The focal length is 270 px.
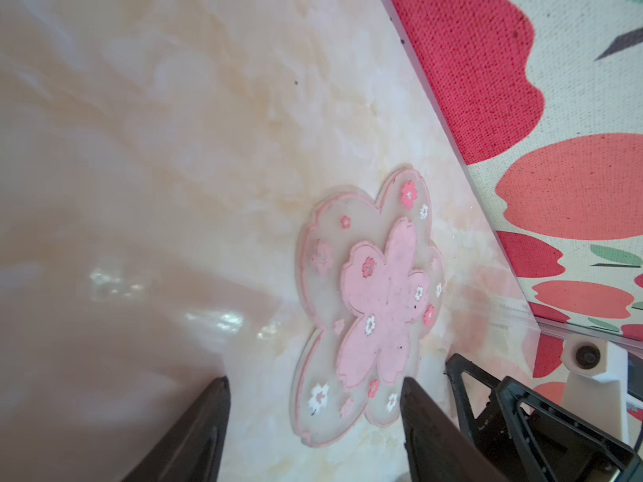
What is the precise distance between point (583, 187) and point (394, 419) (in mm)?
274

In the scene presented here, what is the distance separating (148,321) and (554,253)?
50.4 cm

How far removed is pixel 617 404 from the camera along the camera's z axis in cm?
21.4

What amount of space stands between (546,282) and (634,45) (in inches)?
17.32

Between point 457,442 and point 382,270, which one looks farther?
point 382,270

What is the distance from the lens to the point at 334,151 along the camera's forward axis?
12.6cm

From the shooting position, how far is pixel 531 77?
193mm

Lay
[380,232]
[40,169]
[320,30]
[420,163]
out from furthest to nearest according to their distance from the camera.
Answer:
[420,163] → [380,232] → [320,30] → [40,169]

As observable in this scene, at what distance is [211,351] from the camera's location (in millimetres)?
94

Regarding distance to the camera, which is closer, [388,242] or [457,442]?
[457,442]

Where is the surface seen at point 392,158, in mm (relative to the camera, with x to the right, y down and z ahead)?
(42, -46, 160)

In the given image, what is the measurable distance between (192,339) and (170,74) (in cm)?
7.7

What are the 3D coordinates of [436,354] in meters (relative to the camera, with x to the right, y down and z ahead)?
(0.097, 0.089, 0.232)

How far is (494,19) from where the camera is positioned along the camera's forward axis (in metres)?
0.169

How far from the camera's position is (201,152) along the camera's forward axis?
0.085 meters

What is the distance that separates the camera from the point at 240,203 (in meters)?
0.096

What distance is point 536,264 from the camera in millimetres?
445

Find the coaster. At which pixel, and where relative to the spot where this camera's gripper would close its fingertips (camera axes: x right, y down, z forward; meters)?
(372, 308), offset (0.033, -0.013, 0.063)
